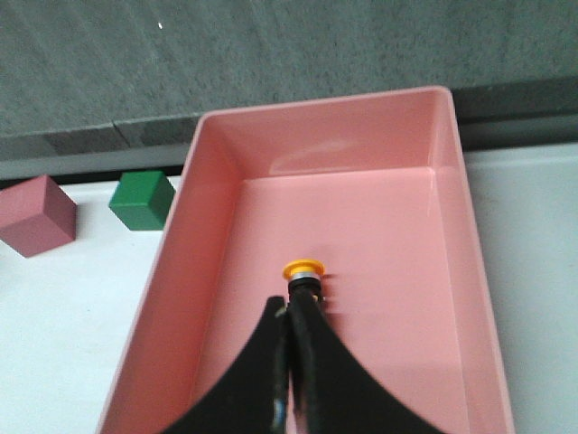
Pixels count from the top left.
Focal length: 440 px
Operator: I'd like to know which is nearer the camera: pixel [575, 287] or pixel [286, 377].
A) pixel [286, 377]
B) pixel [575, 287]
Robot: A)
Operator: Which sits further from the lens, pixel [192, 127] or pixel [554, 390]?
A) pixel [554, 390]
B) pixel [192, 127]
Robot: B)
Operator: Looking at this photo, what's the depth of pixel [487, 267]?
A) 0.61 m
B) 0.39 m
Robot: B)
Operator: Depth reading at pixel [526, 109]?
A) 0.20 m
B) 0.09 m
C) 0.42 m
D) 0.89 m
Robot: C)
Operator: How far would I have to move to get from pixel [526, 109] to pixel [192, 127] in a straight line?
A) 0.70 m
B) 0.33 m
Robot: B)
